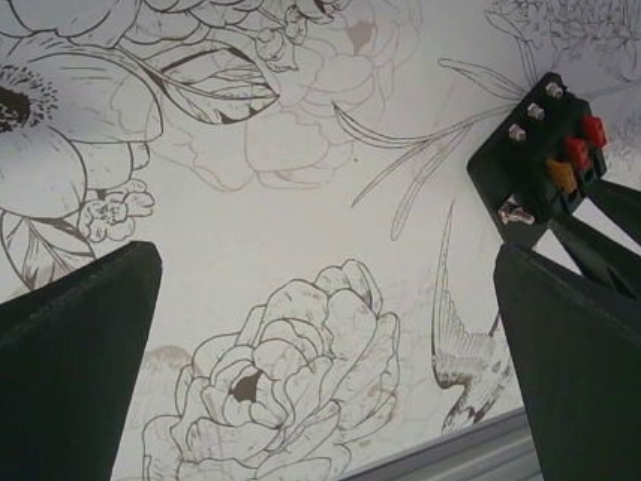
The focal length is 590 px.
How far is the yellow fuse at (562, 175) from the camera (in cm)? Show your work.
Actual size ≈ 2.0 cm
Endpoints: (547, 159), (575, 188)
Size in pixels = sqrt((575 - 547)^2 + (188 - 159)^2) = 40 px
Depth = focal length * actual size / size in pixels = 590 * 2.0 / 40 = 29.5 cm
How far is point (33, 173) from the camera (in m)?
0.173
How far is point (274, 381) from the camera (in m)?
0.261
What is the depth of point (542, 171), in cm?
28.8
